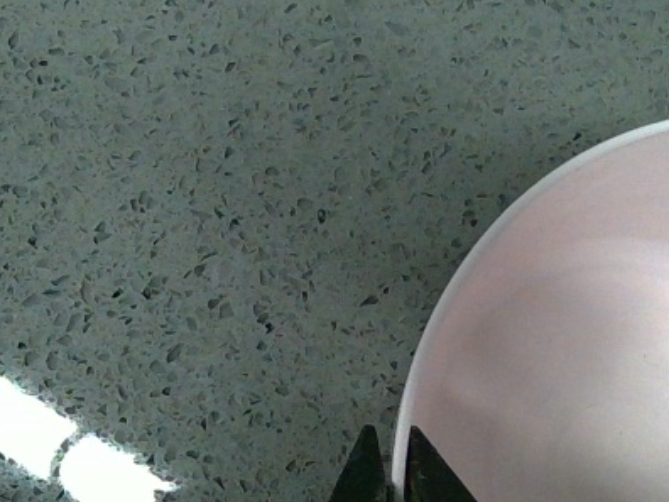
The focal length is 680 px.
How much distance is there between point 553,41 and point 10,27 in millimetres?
117

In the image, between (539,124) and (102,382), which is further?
(539,124)

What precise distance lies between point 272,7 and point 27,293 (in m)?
0.079

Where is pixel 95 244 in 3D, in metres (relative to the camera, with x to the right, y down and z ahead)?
(-0.048, -0.001, 0.135)

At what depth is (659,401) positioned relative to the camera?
13.8cm

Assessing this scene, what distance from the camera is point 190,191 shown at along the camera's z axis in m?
0.139

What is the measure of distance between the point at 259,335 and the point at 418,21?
0.077 meters

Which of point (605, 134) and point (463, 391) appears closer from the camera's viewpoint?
point (463, 391)

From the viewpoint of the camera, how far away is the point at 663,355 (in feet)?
0.455

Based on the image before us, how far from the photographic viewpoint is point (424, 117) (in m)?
0.148

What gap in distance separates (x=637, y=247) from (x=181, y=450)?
0.323 feet

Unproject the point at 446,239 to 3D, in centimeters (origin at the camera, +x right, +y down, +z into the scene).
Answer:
(2.4, -0.2, 14.4)

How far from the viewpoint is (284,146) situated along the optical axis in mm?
143

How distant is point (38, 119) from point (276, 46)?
5.2cm

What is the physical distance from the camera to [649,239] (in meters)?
0.132

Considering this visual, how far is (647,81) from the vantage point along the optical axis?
0.155 metres

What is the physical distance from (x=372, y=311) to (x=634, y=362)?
0.180 feet

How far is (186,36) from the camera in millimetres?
145

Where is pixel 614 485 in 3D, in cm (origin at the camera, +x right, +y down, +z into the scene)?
(5.7, 4.8, 13.5)

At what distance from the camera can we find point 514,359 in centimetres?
13.4
